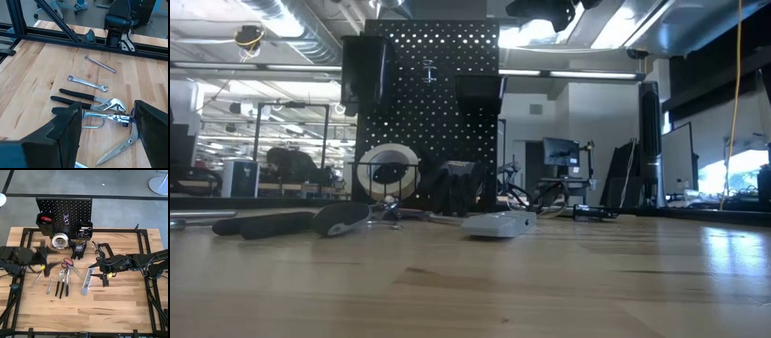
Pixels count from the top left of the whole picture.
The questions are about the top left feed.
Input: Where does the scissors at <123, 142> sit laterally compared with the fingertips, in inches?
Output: 2.3 in right
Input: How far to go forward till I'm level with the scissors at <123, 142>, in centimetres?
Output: 17.7 cm
